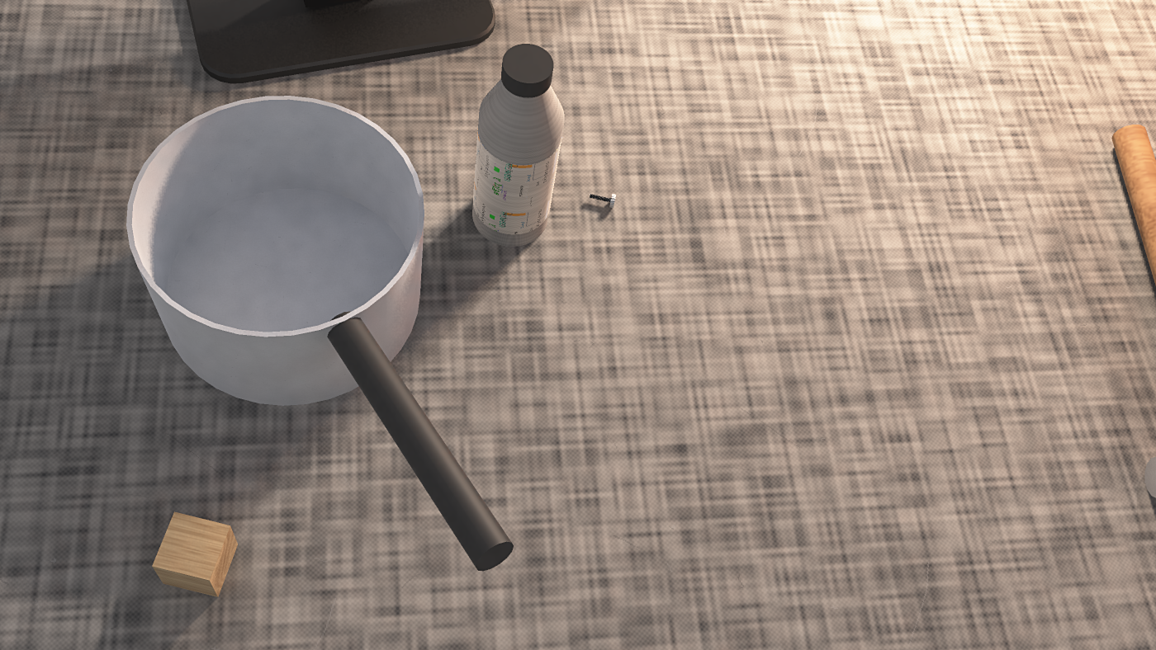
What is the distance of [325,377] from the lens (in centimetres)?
72.1

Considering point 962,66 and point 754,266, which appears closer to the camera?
point 754,266

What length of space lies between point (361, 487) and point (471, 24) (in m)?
0.372

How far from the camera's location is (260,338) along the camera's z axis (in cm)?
66.3

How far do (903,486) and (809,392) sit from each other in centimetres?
8.5

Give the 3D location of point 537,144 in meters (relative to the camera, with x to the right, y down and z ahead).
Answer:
(-0.024, -0.109, 0.726)

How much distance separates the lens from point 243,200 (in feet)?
2.653

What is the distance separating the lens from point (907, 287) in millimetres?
842

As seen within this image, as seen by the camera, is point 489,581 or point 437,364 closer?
point 489,581

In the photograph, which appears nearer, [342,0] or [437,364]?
[437,364]

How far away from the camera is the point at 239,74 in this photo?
0.853m

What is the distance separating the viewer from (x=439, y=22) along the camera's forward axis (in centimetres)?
89.7

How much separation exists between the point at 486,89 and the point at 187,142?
9.38 inches

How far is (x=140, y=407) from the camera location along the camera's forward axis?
28.85 inches

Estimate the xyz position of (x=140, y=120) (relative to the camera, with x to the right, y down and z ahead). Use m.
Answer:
(-0.305, -0.143, 0.836)

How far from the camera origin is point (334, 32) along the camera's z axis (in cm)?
88.1

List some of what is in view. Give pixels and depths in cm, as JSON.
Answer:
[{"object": "pot", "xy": [296, 258], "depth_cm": 79.2}]

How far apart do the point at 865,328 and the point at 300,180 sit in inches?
15.69
